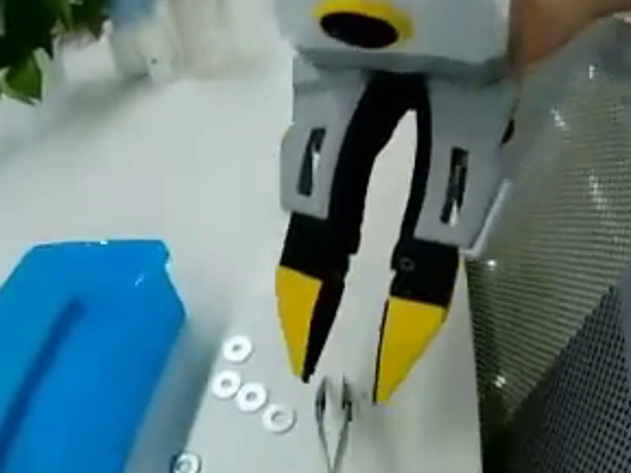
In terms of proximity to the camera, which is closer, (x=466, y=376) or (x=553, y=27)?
(x=553, y=27)

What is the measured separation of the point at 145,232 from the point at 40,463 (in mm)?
203

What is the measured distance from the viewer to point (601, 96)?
0.227 metres

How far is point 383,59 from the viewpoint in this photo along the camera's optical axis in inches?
5.60

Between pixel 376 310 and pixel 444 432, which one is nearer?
pixel 444 432

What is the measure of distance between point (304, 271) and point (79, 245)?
17.5cm

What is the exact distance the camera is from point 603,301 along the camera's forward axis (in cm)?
20.6

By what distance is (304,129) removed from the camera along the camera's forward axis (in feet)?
0.580

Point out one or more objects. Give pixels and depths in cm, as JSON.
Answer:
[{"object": "container", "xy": [46, 382], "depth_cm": 25.0}]

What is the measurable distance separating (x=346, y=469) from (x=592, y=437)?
121mm

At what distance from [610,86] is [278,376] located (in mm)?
253

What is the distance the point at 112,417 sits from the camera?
19.8 cm

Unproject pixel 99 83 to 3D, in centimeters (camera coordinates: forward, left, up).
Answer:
(75.6, 40.0, 28.8)

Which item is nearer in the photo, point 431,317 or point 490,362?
point 431,317

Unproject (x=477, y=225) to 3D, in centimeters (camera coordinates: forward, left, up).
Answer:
(15.2, -5.5, 0.4)

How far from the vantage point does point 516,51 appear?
15.8cm

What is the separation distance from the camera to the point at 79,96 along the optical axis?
0.722m

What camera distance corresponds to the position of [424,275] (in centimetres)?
15.8
